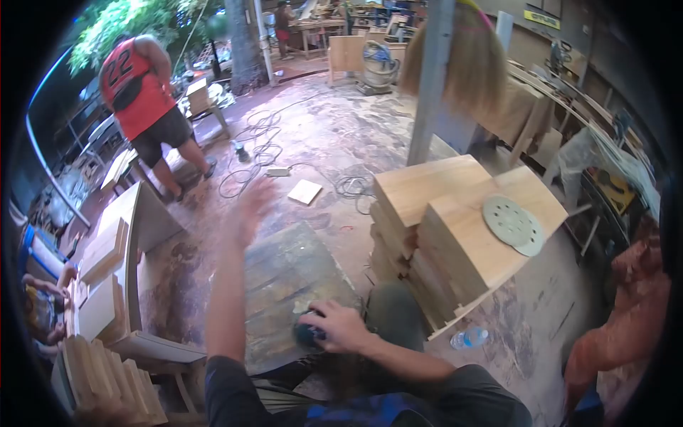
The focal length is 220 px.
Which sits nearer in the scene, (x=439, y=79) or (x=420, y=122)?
(x=439, y=79)

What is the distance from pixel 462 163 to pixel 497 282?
47.4 centimetres

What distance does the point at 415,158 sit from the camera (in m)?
0.71

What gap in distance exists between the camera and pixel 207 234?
126.1 centimetres

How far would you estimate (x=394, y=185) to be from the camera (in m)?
0.58

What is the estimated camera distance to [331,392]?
29.30 inches

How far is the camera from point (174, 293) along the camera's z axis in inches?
41.31

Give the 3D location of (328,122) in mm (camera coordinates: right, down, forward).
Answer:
(-156, -1046, 2085)

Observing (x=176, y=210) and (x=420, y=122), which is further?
(x=176, y=210)

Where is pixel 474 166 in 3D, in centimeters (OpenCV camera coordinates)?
(44.3, -19.6, 62.7)

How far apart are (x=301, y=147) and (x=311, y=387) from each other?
1.77m

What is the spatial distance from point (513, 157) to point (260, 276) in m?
2.10

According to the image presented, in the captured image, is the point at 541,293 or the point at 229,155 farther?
the point at 229,155

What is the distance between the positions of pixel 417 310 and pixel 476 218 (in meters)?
0.33

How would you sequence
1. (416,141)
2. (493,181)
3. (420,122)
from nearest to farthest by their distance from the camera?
(493,181) < (420,122) < (416,141)

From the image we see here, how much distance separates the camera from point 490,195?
1.258ft

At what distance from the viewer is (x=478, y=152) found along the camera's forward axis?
172.0cm

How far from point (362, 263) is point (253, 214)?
782 mm

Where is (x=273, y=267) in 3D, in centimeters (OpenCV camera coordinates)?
(-24.3, 15.0, 72.1)

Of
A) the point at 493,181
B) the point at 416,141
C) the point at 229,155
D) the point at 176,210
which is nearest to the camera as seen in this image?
the point at 493,181

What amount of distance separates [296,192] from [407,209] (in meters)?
1.02

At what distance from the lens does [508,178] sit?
1.382 feet

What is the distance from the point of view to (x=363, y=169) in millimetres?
1557
